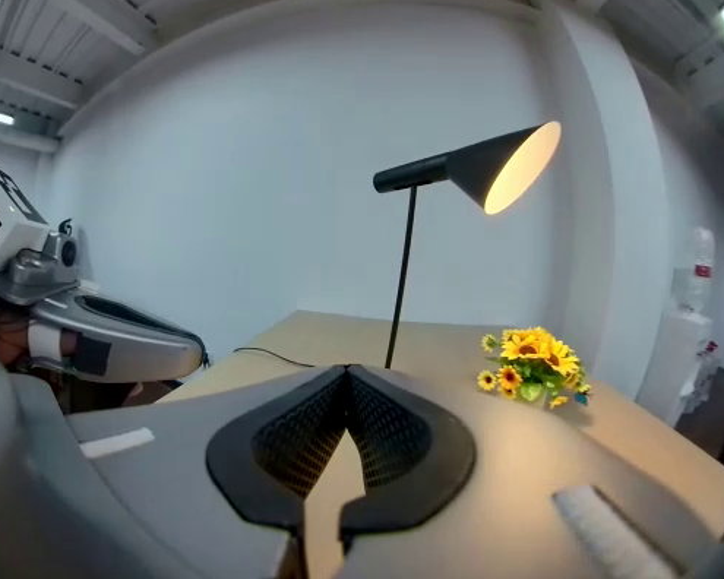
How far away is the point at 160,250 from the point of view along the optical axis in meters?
0.981

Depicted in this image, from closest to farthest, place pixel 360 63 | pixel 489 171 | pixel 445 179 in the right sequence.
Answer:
pixel 489 171 < pixel 445 179 < pixel 360 63

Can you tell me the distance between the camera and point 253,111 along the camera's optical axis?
801 mm

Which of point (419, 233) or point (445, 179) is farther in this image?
point (419, 233)

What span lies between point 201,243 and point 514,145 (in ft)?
4.100

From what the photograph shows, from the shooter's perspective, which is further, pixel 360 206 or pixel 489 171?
pixel 360 206

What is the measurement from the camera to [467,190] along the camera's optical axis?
0.273m

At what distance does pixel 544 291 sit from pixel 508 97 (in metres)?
0.912

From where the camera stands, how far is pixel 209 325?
1024 millimetres

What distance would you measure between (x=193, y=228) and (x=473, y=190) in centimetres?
123.9

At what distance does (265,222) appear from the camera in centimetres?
89.7

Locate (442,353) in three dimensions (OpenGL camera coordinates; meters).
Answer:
(0.238, -0.191, -0.640)

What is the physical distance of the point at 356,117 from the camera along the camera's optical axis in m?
0.782

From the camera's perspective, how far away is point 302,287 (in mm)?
933

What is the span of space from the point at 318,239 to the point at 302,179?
27.5 centimetres

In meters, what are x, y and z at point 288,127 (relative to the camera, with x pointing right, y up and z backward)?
(-0.328, 0.731, -0.808)

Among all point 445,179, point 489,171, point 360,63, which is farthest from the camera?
point 360,63

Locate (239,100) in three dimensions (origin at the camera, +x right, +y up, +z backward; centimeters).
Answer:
(-63.2, 97.0, -79.0)

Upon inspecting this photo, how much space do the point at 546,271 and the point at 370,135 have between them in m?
0.969

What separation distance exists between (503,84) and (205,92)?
162.0 cm

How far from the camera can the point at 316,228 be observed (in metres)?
0.882

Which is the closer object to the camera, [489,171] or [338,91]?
[489,171]

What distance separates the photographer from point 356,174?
829 millimetres
